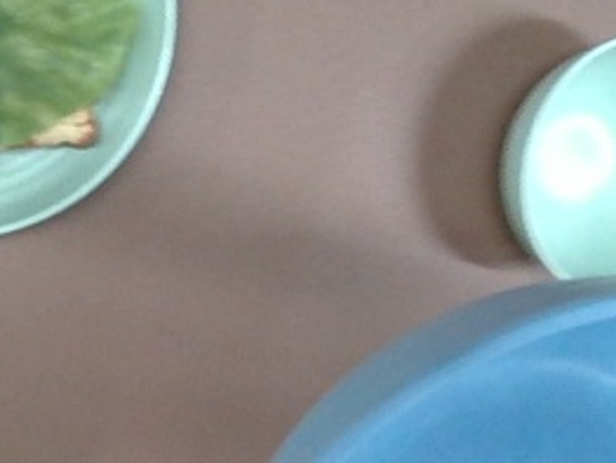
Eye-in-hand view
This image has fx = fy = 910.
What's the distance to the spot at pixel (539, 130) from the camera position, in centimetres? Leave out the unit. 50.1
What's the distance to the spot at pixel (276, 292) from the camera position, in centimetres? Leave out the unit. 47.6
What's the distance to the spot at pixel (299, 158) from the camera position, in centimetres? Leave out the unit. 46.9
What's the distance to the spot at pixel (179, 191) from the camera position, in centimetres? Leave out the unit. 45.0
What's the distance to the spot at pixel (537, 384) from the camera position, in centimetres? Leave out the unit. 17.8
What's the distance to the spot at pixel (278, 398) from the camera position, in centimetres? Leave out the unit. 48.6
